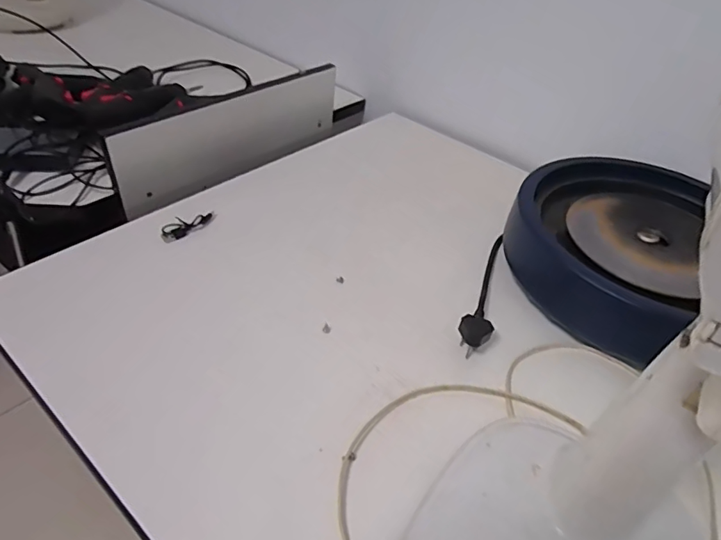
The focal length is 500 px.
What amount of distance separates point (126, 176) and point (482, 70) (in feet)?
3.848

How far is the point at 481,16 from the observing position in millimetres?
1388

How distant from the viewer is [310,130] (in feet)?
2.769

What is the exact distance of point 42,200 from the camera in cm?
64.1

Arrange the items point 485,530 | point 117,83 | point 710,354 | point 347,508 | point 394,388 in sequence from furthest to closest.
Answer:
point 117,83, point 394,388, point 347,508, point 485,530, point 710,354

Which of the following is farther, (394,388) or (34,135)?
(34,135)

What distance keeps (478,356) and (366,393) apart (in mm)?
125

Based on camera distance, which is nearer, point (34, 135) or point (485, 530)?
point (485, 530)

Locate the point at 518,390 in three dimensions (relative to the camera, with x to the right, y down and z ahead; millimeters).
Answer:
(151, 116, 478)

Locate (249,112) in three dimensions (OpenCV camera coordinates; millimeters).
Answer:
(-162, -230, 725)

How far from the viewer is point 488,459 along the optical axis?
367 millimetres

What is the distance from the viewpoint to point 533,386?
18.88 inches

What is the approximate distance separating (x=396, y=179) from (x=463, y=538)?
43.2cm

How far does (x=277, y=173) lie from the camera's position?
2.326ft

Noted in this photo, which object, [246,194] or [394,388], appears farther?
[246,194]

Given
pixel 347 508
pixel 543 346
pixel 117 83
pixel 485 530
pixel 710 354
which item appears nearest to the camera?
pixel 710 354

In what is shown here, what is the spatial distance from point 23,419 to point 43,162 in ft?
2.644

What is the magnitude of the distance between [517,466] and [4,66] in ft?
3.169

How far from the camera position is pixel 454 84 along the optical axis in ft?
4.948

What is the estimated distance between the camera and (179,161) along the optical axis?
68.4cm

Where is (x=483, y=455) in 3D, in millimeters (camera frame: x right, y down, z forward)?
(91, 138, 369)

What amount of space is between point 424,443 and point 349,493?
80mm

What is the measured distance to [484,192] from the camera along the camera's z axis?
65.3cm
